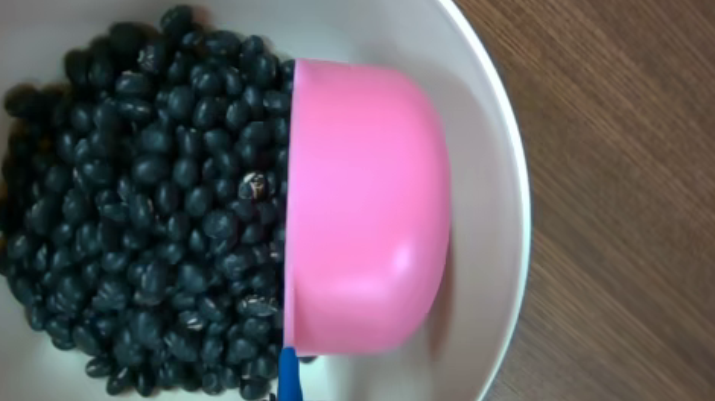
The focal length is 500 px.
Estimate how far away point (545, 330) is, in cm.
25.0
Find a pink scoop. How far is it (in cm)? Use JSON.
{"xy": [368, 207], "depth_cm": 10.6}
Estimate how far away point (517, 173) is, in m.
0.12
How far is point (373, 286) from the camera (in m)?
0.11
